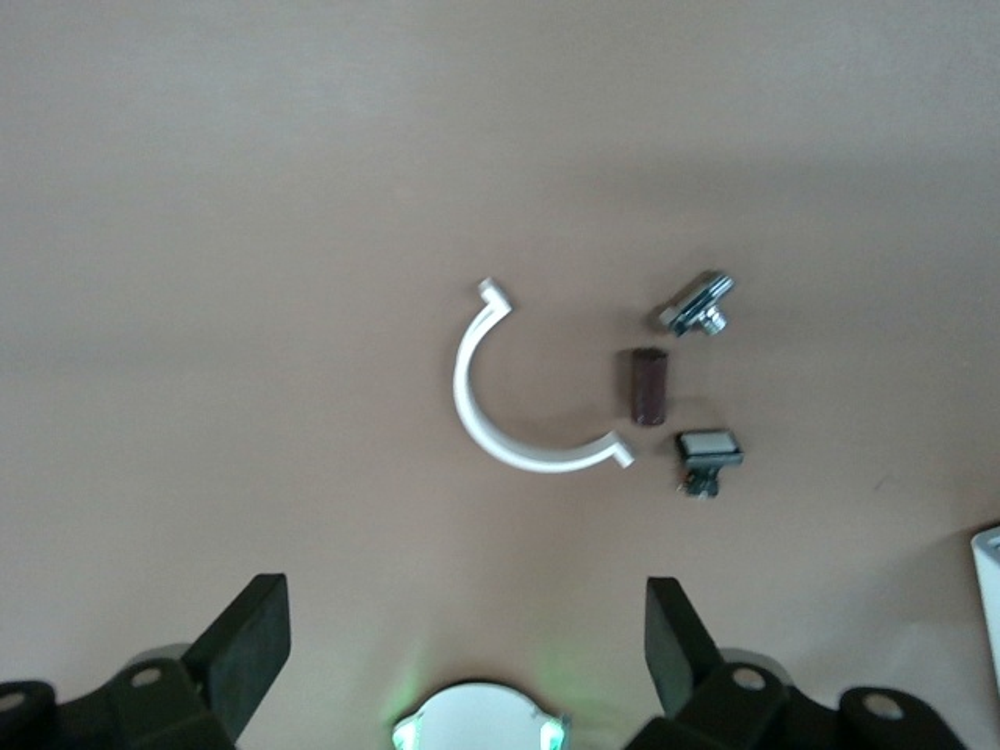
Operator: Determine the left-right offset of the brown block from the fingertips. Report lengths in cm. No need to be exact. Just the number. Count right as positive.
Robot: 12
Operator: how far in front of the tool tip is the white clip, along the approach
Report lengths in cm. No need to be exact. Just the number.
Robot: 35
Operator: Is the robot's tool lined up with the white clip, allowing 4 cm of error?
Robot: yep
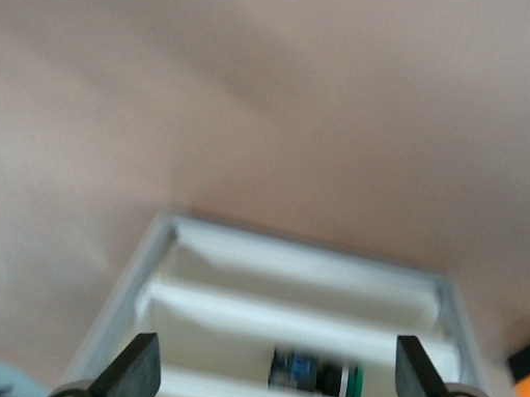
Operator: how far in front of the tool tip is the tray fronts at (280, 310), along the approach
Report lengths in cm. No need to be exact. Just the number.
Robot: 15
